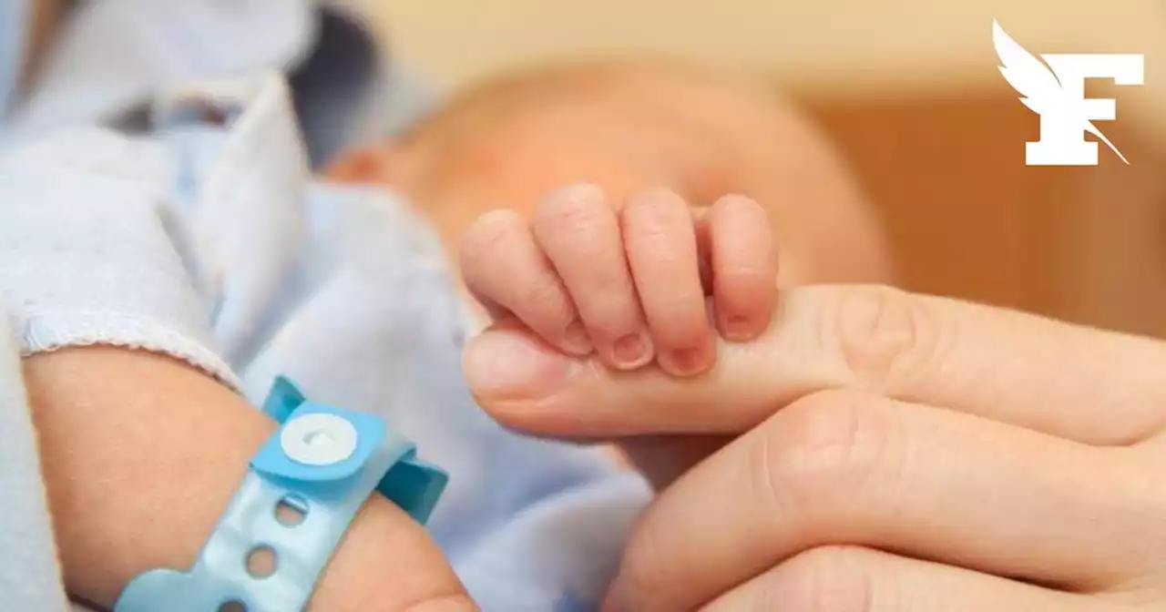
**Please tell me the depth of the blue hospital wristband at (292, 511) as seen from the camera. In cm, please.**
approximately 23.1 centimetres

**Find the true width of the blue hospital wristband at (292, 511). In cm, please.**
approximately 1.5 centimetres

